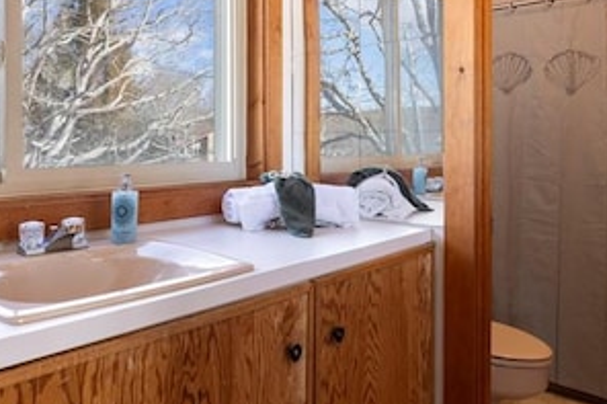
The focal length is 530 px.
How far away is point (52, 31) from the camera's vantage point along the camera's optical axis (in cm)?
140

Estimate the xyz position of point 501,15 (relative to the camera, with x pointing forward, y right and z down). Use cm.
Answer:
(256, 93, -91)

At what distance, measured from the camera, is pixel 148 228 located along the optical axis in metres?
1.59

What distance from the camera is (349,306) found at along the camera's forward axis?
136 cm

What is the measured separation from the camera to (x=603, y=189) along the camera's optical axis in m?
2.41

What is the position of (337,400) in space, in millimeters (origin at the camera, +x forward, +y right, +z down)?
(1352, 71, 473)

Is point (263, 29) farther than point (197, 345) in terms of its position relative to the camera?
Yes

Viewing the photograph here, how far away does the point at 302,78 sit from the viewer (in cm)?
201

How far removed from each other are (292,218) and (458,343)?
0.64 meters

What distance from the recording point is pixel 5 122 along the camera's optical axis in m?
1.31

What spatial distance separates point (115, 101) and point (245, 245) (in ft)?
2.03

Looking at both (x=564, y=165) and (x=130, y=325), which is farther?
(x=564, y=165)

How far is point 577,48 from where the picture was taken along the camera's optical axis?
2401mm

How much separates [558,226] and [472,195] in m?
1.11

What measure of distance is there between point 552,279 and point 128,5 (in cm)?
217

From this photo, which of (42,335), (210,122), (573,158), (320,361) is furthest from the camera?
(573,158)

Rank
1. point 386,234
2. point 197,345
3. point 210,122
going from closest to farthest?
point 197,345 → point 386,234 → point 210,122

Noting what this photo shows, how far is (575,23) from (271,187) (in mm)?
1655

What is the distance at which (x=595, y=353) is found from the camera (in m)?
2.49

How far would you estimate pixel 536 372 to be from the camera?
6.49ft

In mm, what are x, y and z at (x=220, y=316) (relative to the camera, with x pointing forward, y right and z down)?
(1033, -166, 215)

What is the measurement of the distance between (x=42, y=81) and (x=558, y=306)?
7.67ft

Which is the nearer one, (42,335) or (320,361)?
(42,335)
